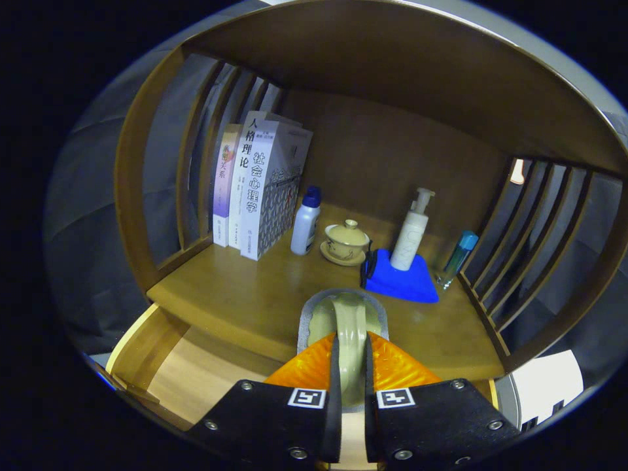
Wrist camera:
[request] what's the real distance the wooden countertop at (235,294) to the spot at pixel (236,329)
[reply] 7 centimeters
[request] what's the real distance the blue cap at (312,197) to the spot at pixel (358,212)
[reply] 14 centimeters
[request] what's the real distance the spot at pixel (422,208) to the blue cloth at (402,282)
[reply] 16 centimeters
[request] what's the real distance the pump bottle at (411,231) to the countertop stand upright books at (261,190)
[reply] 27 centimeters
[request] what's the real distance the saucer at (341,259) to the spot at pixel (177,290)
[reply] 28 centimeters
